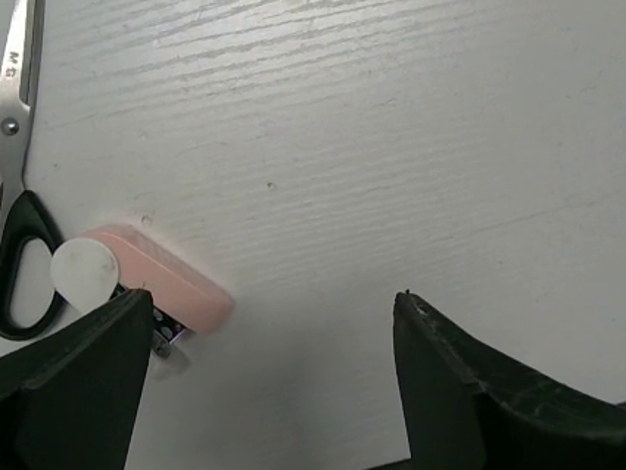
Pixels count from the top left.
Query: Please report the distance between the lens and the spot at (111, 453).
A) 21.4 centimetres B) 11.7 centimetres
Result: B
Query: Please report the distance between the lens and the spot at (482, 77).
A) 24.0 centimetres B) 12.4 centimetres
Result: A
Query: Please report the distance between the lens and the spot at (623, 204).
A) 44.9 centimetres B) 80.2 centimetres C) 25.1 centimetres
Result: C
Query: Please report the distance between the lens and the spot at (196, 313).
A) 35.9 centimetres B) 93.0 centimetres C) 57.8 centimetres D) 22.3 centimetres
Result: D
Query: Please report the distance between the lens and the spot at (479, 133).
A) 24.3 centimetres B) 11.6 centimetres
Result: A
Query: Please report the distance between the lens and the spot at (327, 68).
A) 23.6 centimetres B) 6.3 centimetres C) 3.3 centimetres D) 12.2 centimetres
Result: A
